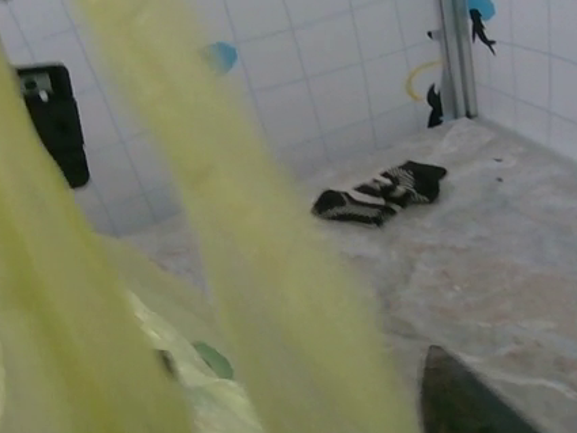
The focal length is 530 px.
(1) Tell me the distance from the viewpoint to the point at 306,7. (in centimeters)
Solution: Approx. 75.4 cm
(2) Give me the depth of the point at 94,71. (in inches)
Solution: Approx. 28.5 in
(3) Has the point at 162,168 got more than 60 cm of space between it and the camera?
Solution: Yes
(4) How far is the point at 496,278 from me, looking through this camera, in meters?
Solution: Approx. 0.502 m
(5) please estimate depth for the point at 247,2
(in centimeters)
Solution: Approx. 73.2 cm
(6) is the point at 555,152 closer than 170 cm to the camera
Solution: Yes
